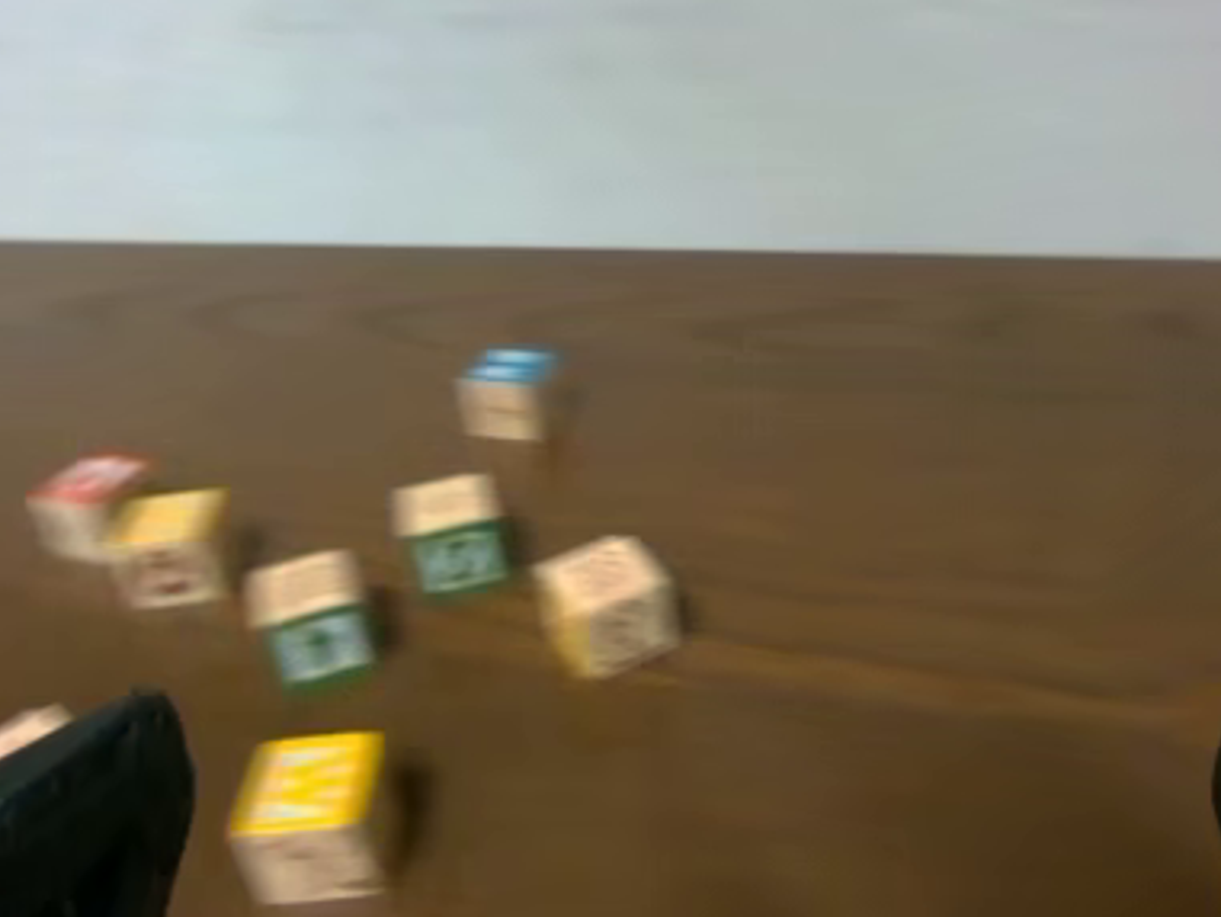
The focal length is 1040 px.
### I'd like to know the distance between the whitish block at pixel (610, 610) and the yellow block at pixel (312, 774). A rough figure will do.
about 96 millimeters

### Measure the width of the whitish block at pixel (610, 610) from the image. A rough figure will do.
about 41 millimeters

